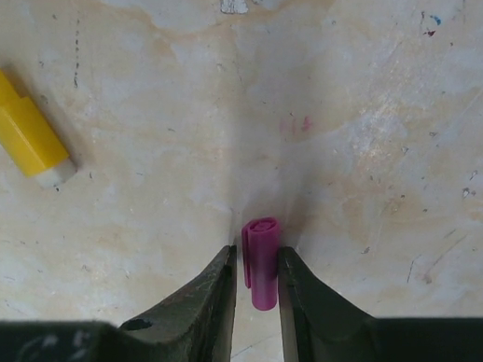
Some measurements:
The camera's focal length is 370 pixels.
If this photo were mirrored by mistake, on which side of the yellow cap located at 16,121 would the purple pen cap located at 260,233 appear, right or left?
Left.
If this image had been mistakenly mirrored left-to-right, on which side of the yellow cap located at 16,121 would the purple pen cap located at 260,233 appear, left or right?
Left.
